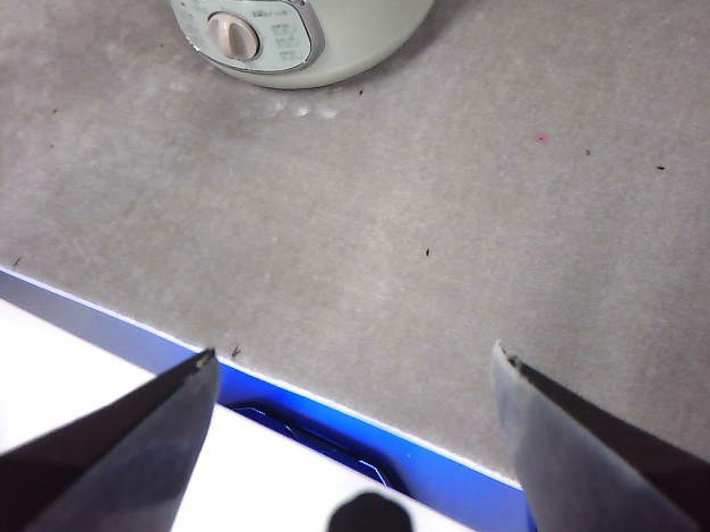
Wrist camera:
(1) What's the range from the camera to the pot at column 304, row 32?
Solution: 374 millimetres
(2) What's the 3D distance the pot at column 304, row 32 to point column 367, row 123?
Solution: 92 millimetres
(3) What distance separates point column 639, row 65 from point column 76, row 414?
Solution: 516 millimetres
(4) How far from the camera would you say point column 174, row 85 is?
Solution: 482 millimetres
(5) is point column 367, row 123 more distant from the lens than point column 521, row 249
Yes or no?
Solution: yes
